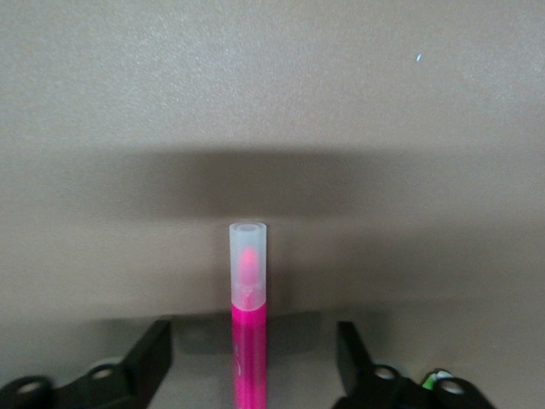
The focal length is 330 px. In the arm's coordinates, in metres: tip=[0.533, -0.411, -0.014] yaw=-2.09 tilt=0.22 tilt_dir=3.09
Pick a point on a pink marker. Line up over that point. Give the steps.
Pink marker: pixel (248, 342)
Spot straight below the gripper: (254, 333)
Error right in the image ≈ -0.003 m
Error up in the image ≈ 0.006 m (measured parallel to the ground, though from here the point appears below the landing spot)
Image right, in the arm's axes = (cos(yaw), sin(yaw)) = (cos(-2.09), sin(-2.09)) = (-0.496, -0.868)
Image up, in the arm's axes = (-sin(yaw), cos(yaw)) = (0.868, -0.496)
Move = error right · image right + error up · image up = -0.003 · (-0.496, -0.868) + 0.006 · (0.868, -0.496) = (0.007, 0.000) m
New position = tip + move = (0.533, -0.411) + (0.007, 0.000) = (0.540, -0.411) m
Length of the move = √(0.007² + 0.000²) = 0.007 m
Lined up already (within 0.02 m)? 0.007 < 0.02, so yes
